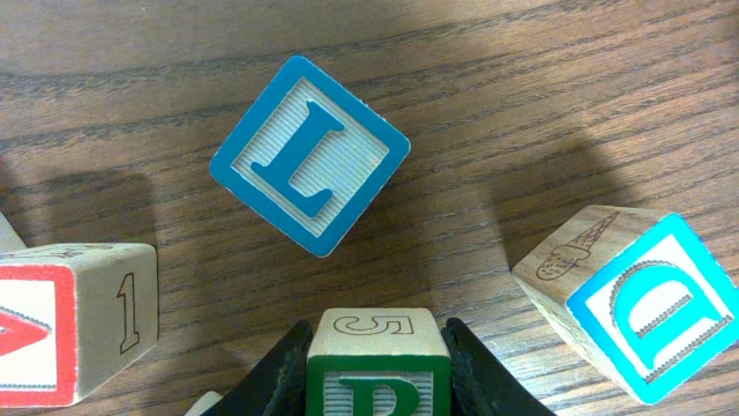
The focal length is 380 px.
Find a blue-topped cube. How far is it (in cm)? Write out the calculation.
Pixel: (312, 154)
Opposite edges: (248, 109), (368, 204)
Size in pixels = √((368 − 248)² + (204 − 109)²) = 153 px
True size ≈ 3.0 cm
Distance from the camera = focal length × true size ÷ size in pixels = 380 × 3.0 ÷ 153 = 7.5 cm
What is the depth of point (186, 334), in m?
0.106
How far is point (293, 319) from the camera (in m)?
0.107
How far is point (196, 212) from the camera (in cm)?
10.5
